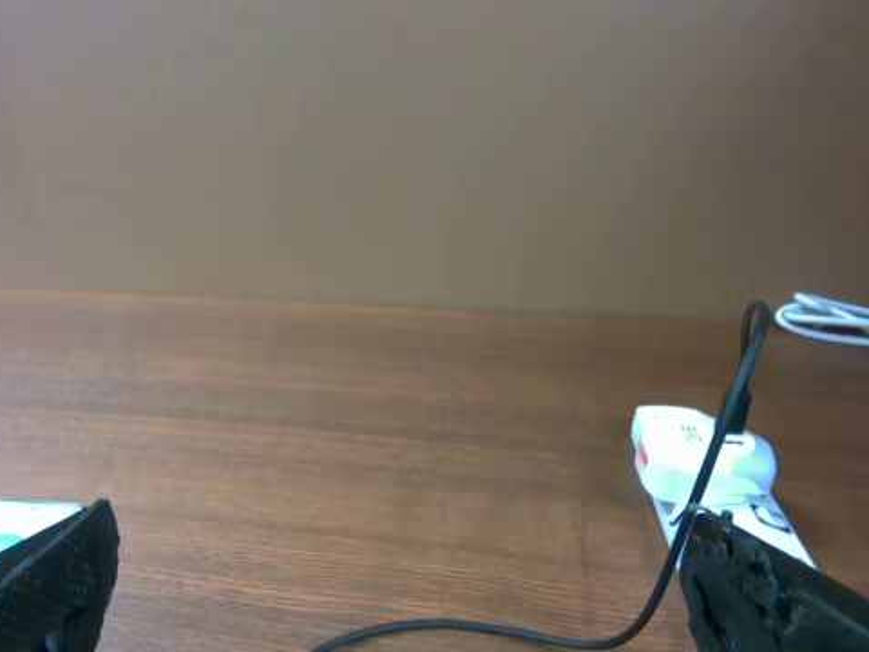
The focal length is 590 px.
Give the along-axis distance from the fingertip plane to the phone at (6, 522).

Something like 18.8 cm.

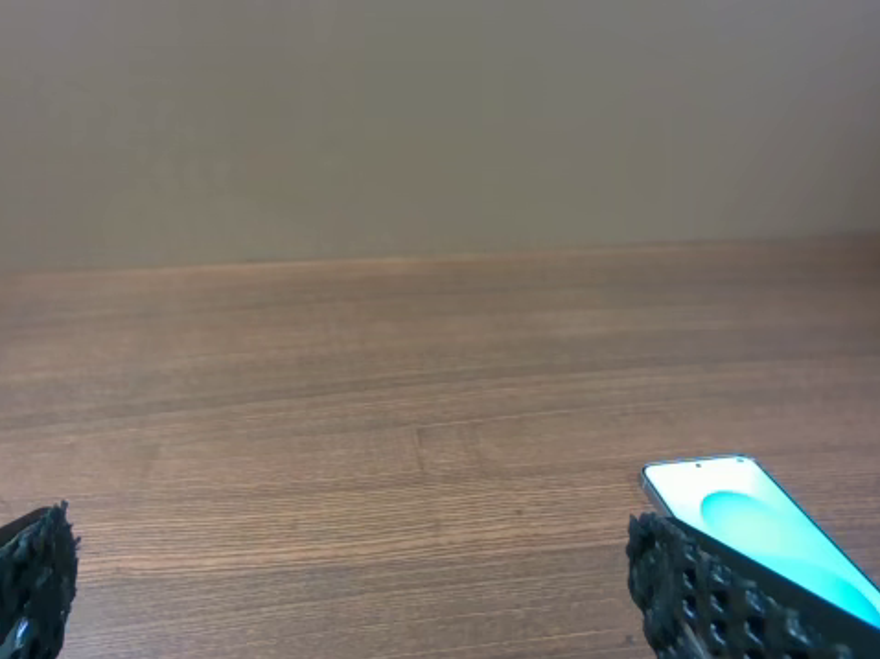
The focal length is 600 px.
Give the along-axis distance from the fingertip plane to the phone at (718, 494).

Something like 18.3 cm.

